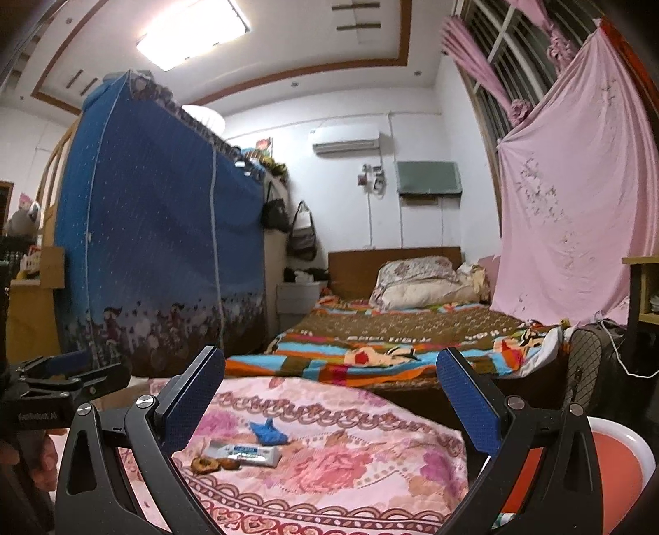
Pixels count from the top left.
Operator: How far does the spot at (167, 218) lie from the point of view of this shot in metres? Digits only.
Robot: 0.96
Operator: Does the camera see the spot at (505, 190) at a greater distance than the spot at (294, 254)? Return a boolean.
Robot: false
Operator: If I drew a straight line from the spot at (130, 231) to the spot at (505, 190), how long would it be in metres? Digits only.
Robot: 2.21
